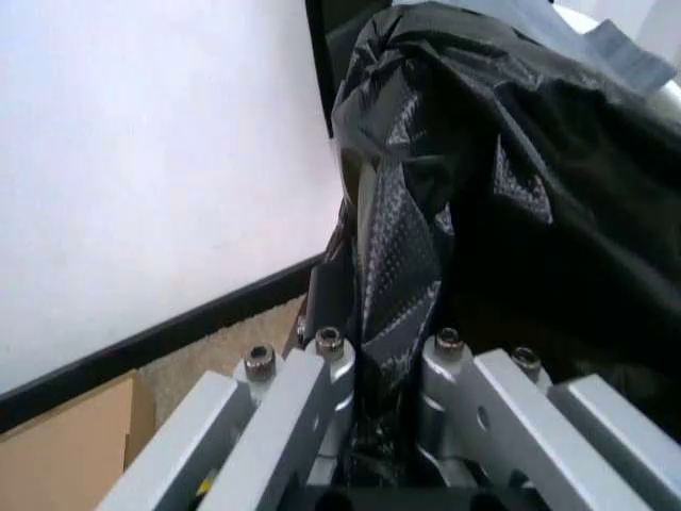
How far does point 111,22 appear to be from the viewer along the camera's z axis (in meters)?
0.347

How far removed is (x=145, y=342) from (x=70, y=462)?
0.497 feet

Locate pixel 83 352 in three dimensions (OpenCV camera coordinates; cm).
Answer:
(-39.7, 10.9, 53.1)

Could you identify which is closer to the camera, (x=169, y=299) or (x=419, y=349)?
(x=419, y=349)

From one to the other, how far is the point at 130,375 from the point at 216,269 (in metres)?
0.167

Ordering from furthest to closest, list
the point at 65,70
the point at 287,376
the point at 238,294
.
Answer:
the point at 238,294, the point at 65,70, the point at 287,376

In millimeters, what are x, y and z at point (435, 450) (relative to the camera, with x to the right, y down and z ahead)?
(27, 40, 95)

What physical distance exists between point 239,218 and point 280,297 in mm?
131

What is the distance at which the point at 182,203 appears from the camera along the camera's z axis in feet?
1.519

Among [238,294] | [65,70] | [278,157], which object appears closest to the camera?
[65,70]

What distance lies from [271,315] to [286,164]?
19.7 centimetres

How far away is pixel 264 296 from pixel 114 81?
30.4 cm

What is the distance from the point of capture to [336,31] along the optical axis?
1.218ft

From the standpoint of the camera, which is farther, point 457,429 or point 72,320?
point 72,320

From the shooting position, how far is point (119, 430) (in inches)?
17.73

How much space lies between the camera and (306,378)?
2.98 inches

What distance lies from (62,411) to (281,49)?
1.553 feet

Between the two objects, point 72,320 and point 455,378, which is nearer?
point 455,378

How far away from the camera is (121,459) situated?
0.426 m

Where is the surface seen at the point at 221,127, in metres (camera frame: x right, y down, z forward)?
(-0.146, -0.123, 0.430)

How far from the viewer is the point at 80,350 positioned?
528 millimetres

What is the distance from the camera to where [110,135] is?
0.396 metres

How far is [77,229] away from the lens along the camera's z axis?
1.429ft
